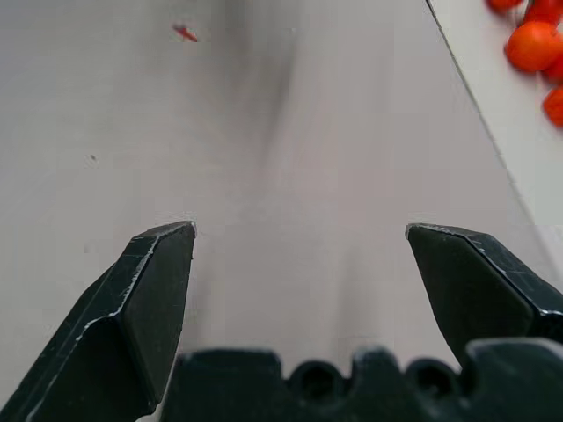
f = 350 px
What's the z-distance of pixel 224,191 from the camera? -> In camera coordinates, pixel 224,191 has a depth of 176 millimeters.
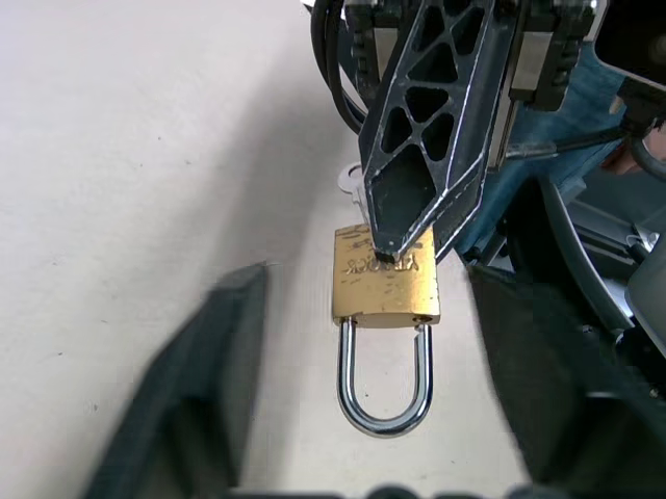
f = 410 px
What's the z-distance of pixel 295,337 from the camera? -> In camera coordinates, pixel 295,337 has a depth of 180 millimeters.
